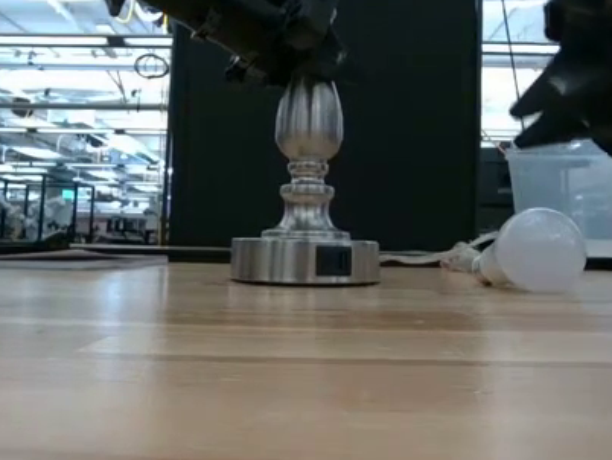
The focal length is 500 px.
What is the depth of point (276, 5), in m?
0.401
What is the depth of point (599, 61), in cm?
34.4
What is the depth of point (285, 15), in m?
0.359
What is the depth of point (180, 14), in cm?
38.4
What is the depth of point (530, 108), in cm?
36.2
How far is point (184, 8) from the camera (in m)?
0.379
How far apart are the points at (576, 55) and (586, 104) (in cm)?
5.7
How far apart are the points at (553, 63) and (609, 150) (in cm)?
12.9
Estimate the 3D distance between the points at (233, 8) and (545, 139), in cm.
26.5
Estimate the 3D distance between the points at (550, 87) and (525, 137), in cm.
5.3
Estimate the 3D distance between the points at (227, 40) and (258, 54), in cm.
2.7
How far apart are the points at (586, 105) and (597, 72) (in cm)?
6.6
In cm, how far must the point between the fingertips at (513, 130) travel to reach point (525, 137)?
2.0
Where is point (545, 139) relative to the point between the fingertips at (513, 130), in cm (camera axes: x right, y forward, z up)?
2.7, 0.6, -0.6
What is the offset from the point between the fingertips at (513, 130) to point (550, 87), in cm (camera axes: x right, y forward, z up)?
1.4, -3.0, 2.7
